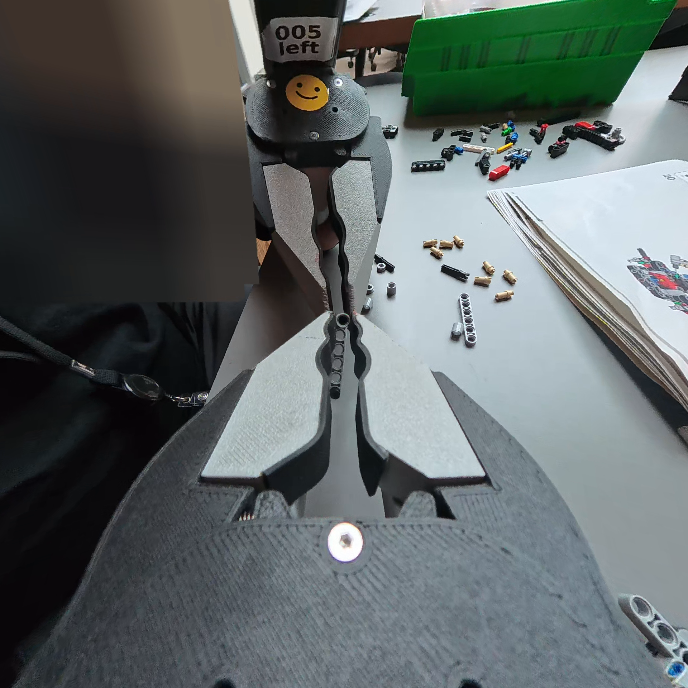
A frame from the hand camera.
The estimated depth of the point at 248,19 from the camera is 3.160 metres.
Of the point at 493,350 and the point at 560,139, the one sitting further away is the point at 560,139.
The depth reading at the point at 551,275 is 0.227 metres.
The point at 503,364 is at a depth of 0.190 metres.
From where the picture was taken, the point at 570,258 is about 0.219 metres away.
